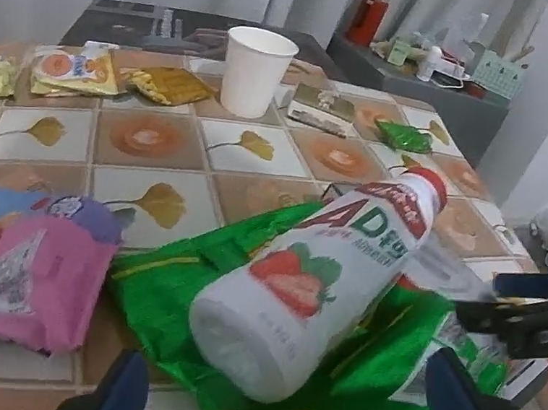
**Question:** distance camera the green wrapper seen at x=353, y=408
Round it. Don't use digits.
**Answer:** Twenty-one centimetres

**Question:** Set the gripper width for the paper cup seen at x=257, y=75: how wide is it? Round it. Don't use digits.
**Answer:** Six centimetres

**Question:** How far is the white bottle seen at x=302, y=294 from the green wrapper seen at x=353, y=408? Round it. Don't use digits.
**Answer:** Six centimetres

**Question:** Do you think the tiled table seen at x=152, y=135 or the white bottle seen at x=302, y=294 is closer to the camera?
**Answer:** The white bottle

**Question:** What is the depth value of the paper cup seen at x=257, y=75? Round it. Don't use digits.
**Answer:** Forty-two centimetres

